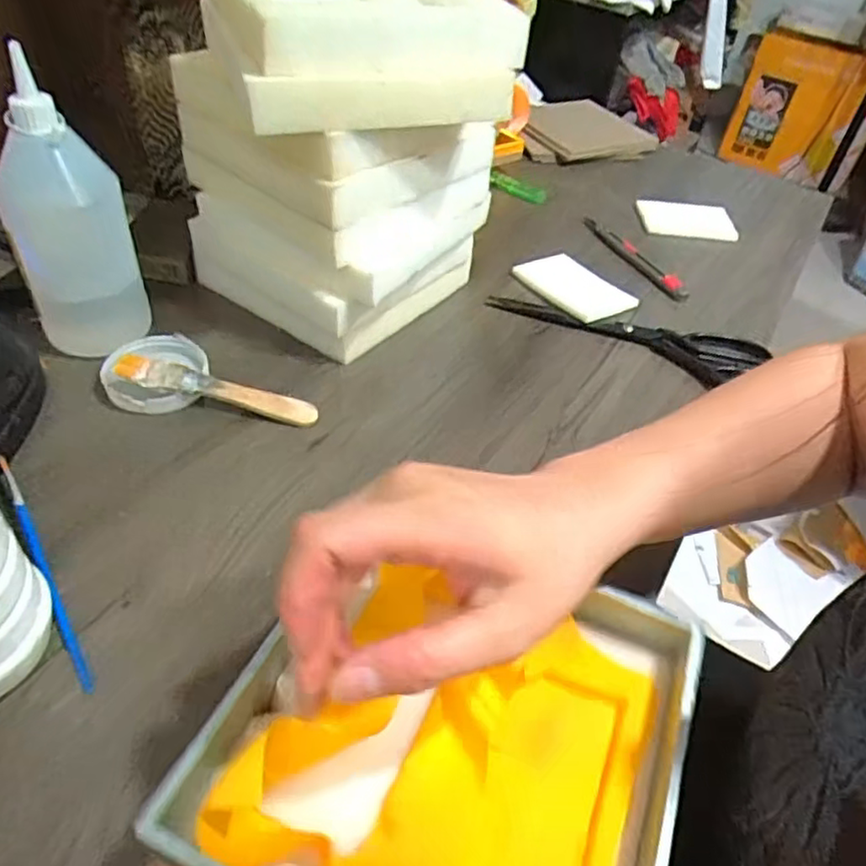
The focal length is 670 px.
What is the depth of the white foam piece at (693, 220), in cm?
74.9
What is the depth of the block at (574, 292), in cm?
62.3
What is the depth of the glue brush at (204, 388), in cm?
46.5
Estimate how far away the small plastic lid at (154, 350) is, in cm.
48.1
